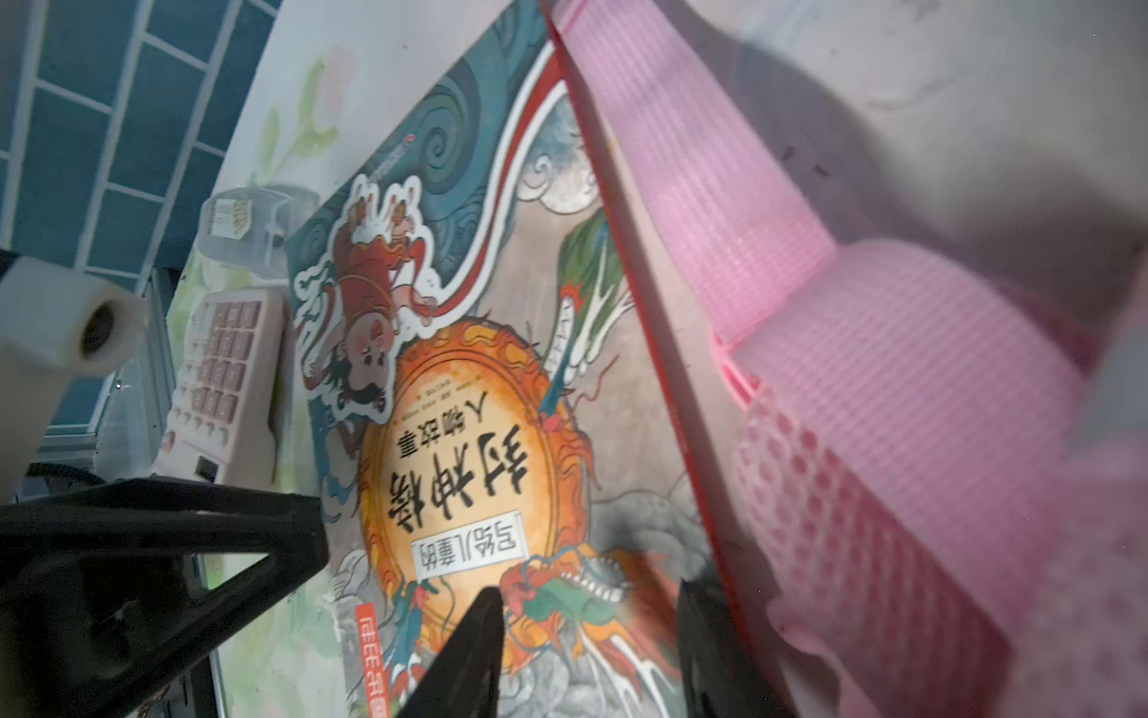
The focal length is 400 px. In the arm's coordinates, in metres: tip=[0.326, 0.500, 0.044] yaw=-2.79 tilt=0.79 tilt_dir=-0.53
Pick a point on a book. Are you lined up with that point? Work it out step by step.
Book: pixel (500, 455)
Going straight down, the gripper lands at: (619, 578)
Gap right in the picture ~ -0.044 m
Gap up in the picture ~ 0.030 m
Picture right, in the arm's axes = (cos(yaw), sin(yaw)) = (cos(-2.79), sin(-2.79)) = (-0.939, -0.344)
Picture up, in the arm's axes = (-sin(yaw), cos(yaw)) = (0.344, -0.939)
Move = gap right * picture right + gap up * picture up = -0.044 * (-0.939, -0.344) + 0.030 * (0.344, -0.939) = (0.052, -0.013) m
Target = tip + move = (0.326, 0.500) + (0.052, -0.013) = (0.378, 0.487) m
Length of the move = sqrt(0.052**2 + (-0.013)**2) = 0.054 m
Lined up (within 0.02 m)? 0.054 >= 0.02, so no
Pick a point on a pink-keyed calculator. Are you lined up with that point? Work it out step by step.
Pink-keyed calculator: pixel (217, 444)
Going straight down, the gripper lands at: (619, 578)
Gap right in the picture ~ -0.237 m
Gap up in the picture ~ 0.030 m
Picture right, in the arm's axes = (cos(yaw), sin(yaw)) = (cos(-2.79), sin(-2.79)) = (-0.939, -0.344)
Picture up, in the arm's axes = (-sin(yaw), cos(yaw)) = (0.344, -0.939)
Move = gap right * picture right + gap up * picture up = -0.237 * (-0.939, -0.344) + 0.030 * (0.344, -0.939) = (0.233, 0.053) m
Target = tip + move = (0.326, 0.500) + (0.233, 0.053) = (0.559, 0.553) m
Length of the move = sqrt(0.233**2 + 0.053**2) = 0.239 m
Lined up (within 0.02 m)? 0.239 >= 0.02, so no
